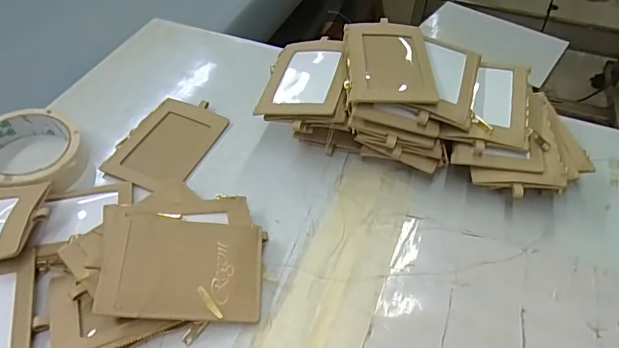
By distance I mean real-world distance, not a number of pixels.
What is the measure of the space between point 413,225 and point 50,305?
28.5 centimetres

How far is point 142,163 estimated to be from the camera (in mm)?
418

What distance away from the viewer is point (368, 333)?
327 mm

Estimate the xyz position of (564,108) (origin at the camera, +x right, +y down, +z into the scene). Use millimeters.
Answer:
(864, -221, 1546)

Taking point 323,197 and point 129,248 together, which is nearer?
point 129,248

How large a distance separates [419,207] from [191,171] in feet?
0.69

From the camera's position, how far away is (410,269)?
359 millimetres

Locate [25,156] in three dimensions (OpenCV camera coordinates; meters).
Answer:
(-0.269, -0.017, 0.432)

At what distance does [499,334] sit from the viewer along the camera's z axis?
325 mm

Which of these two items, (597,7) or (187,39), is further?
(597,7)

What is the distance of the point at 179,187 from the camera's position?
399 mm

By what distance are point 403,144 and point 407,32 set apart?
0.12 meters

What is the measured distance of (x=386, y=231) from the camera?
38.5 centimetres

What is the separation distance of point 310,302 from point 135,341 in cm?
12.5

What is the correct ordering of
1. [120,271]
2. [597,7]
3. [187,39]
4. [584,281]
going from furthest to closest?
[597,7]
[187,39]
[584,281]
[120,271]

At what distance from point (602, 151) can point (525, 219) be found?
0.13 meters

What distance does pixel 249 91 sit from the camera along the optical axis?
494mm

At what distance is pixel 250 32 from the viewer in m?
0.79

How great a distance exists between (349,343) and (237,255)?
0.338 feet

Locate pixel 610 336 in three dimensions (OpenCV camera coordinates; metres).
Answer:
(0.213, 0.115, 0.324)

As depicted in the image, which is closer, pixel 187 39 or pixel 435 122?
pixel 435 122

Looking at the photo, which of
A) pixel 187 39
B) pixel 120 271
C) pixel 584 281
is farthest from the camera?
pixel 187 39

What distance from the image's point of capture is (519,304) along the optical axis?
340mm
